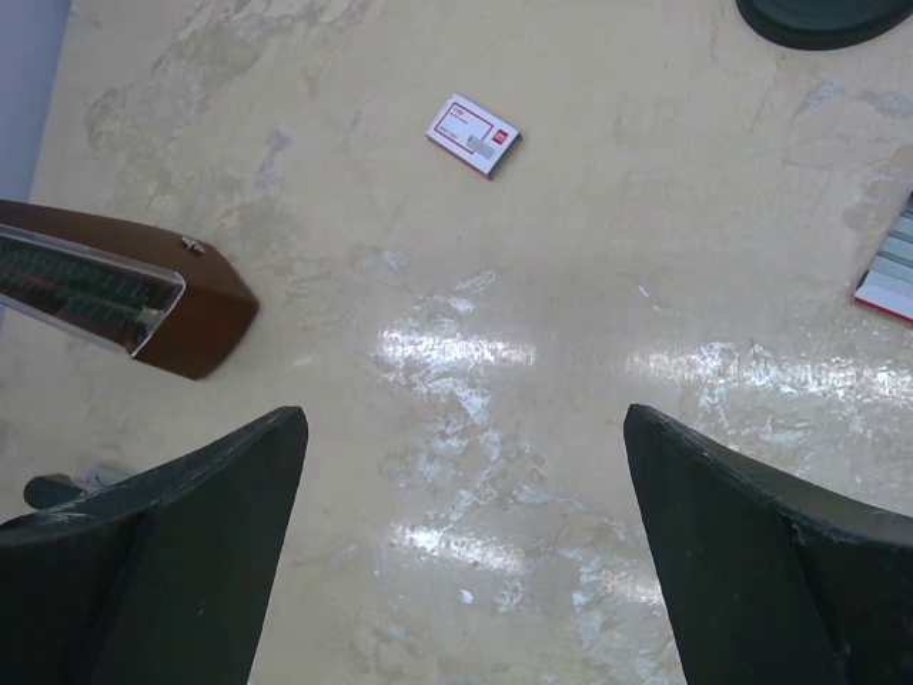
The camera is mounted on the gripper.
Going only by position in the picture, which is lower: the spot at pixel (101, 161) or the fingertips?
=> The fingertips.
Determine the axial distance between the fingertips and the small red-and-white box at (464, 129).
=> Around 12.5 inches.
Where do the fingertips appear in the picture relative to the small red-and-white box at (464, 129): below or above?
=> Below.
